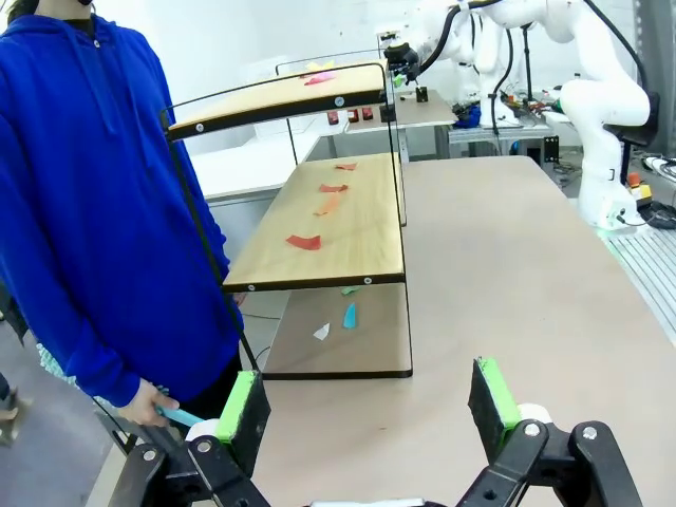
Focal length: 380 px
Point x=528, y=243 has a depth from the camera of 26.2 in.
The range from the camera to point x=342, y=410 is 17.2 in.
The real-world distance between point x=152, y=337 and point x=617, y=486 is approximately 26.4 in.
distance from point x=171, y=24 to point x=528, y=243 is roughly 79.4 in
